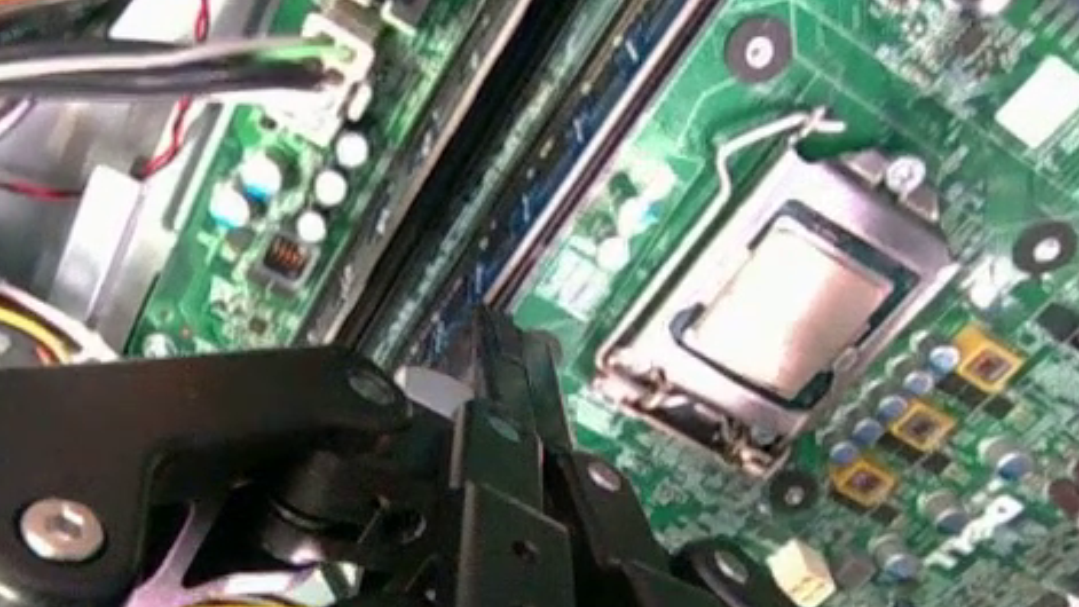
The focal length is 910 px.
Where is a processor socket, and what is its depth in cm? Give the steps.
Location: (768, 314)
Opposite edges: (661, 425), (883, 185)
Span in the image = √((883 - 661)² + (425 - 185)²) = 327 px
Real span ≈ 6.8 cm
Distance = focal length × real span / span in the image = 910 × 6.8 / 327 = 18.9 cm
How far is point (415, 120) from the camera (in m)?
0.172
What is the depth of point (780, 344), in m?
0.193
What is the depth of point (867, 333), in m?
0.191
